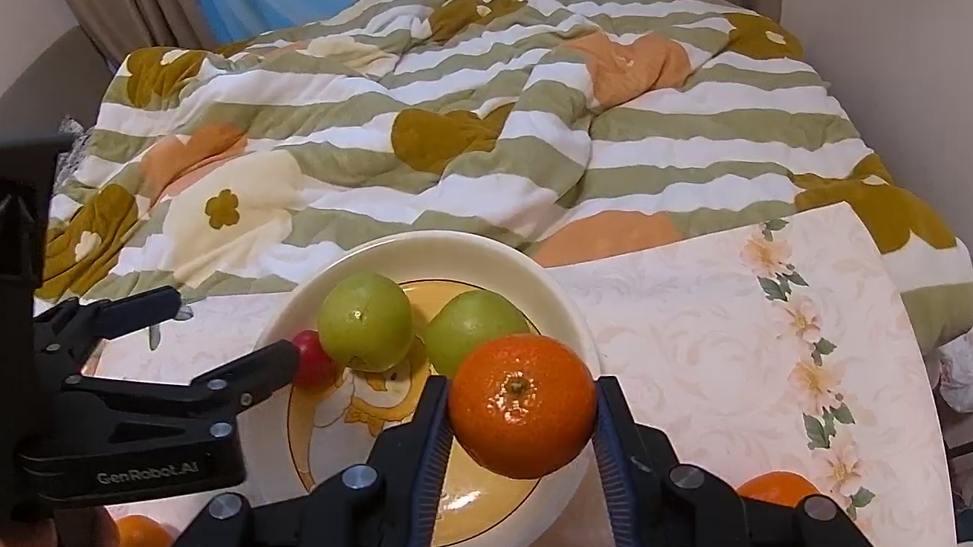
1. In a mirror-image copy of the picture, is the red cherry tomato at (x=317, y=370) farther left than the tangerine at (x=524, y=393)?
no
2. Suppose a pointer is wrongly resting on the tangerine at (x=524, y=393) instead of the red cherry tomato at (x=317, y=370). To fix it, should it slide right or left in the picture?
left
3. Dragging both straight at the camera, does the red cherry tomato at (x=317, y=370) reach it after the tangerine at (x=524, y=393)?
yes
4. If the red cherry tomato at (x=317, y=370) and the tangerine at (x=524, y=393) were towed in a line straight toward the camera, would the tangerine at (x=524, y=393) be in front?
yes
